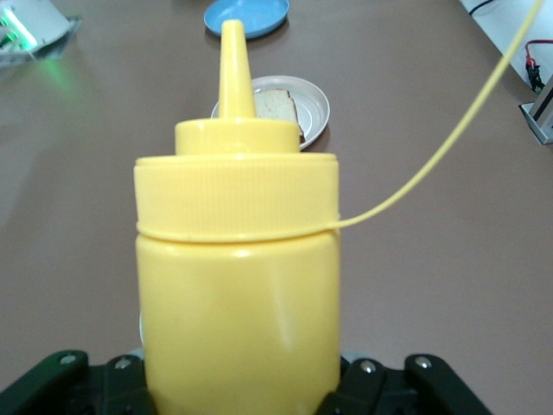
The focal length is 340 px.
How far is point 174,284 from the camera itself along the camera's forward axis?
0.255 feet

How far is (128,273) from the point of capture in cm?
43.9

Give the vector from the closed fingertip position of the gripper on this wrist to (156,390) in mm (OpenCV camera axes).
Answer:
(-23, -10, -72)

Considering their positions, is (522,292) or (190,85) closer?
(522,292)

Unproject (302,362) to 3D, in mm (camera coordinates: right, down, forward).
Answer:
(6, 39, 84)

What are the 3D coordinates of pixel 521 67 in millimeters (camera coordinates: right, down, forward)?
(428, -250, 583)

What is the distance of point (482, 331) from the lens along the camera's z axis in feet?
1.154

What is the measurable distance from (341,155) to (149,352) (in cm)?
46.1

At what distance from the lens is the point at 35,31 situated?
782 millimetres

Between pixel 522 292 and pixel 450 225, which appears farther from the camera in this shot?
pixel 450 225

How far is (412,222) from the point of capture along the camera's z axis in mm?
435

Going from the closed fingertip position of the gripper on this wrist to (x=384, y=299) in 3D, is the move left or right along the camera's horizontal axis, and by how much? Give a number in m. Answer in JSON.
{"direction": "right", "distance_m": 0.133}

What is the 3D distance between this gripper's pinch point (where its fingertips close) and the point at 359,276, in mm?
262

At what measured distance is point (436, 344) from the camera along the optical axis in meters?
0.350

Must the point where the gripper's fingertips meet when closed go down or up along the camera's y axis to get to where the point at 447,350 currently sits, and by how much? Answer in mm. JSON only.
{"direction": "down", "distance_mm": 88}

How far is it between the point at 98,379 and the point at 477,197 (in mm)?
475

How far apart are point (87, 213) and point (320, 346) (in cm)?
51.5

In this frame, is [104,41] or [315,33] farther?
[104,41]

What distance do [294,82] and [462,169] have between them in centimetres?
31.6

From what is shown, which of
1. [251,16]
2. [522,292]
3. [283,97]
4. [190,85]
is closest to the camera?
[522,292]

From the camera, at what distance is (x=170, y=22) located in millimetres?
819

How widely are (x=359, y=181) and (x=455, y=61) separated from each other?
0.339 metres

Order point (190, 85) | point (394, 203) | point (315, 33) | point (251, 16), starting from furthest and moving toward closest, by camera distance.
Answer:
point (251, 16), point (315, 33), point (190, 85), point (394, 203)

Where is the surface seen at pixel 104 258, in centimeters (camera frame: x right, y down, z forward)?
(-24.0, 6.7, 45.6)

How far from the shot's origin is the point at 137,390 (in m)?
0.093

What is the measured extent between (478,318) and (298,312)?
36.2cm

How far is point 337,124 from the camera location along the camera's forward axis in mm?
551
